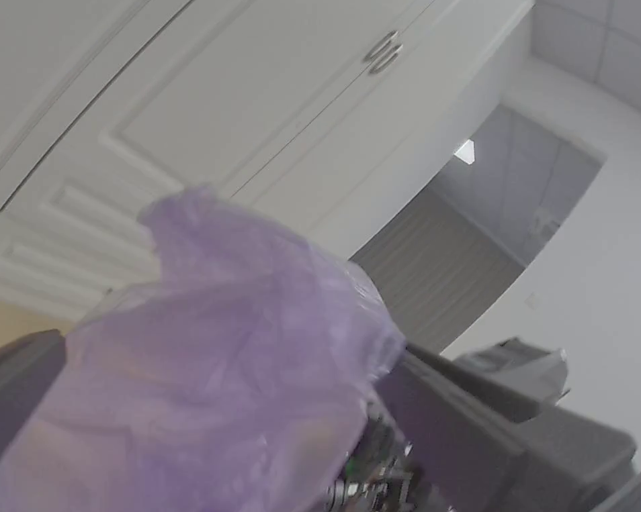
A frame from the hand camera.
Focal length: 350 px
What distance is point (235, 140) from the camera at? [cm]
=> Roughly 65.9 cm from the viewpoint.
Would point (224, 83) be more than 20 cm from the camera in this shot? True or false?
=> true
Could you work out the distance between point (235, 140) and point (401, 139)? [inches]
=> I'd say 22.6 in.
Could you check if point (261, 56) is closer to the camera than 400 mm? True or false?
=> false
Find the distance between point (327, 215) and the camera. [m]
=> 1.074 m.
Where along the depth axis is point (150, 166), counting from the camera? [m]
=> Close to 0.578 m.
